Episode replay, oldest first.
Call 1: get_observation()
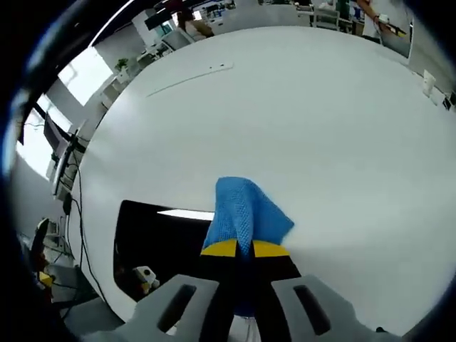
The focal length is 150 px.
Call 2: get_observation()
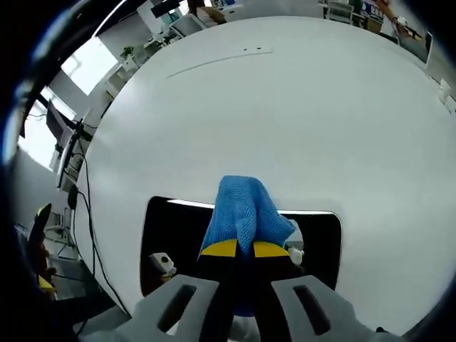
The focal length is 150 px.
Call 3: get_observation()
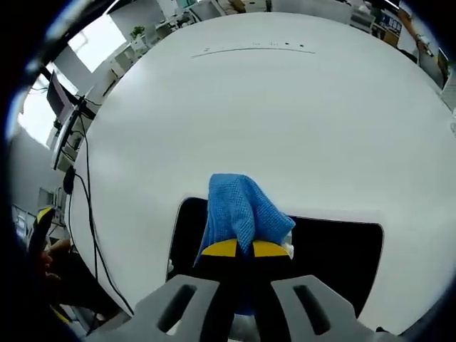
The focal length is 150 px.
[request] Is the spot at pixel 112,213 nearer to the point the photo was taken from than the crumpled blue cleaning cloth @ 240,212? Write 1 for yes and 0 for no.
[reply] 0
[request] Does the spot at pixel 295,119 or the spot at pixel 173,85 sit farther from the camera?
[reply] spot at pixel 173,85
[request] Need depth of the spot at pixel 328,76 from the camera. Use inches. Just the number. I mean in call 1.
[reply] 8.2
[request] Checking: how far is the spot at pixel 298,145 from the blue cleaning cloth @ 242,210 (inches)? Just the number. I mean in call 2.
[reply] 3.8
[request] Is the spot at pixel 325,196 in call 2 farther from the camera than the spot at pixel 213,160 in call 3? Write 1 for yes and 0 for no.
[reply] 0
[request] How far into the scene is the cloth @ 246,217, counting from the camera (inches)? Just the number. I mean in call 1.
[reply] 4.2
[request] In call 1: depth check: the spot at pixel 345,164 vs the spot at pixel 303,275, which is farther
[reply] spot at pixel 345,164
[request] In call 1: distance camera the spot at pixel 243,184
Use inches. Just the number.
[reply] 4.8
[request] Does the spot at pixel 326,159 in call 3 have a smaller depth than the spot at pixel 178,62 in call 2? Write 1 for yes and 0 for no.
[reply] 1
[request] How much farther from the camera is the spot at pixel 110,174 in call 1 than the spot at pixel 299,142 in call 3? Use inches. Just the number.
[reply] 3.8
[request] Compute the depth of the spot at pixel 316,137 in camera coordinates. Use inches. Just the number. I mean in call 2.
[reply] 5.9
